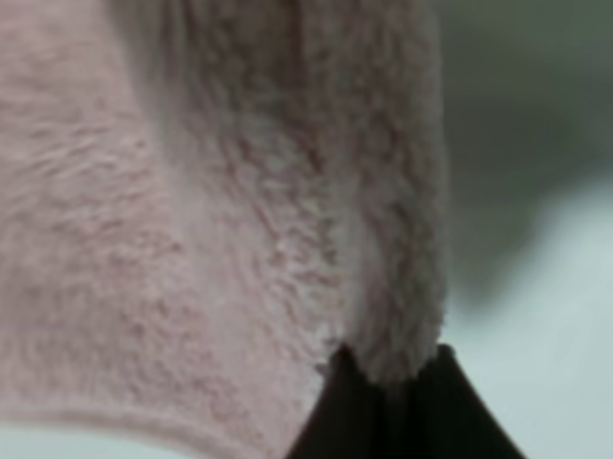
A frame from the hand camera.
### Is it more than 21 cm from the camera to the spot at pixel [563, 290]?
No

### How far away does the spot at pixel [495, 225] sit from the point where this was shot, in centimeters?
Close to 14.2 cm.

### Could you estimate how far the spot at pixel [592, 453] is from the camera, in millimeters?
Somewhere near 157 mm.

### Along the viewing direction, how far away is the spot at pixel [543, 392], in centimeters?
Estimated at 15.5 cm.

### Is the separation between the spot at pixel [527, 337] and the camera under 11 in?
Yes

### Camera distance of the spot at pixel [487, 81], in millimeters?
About 131 mm.

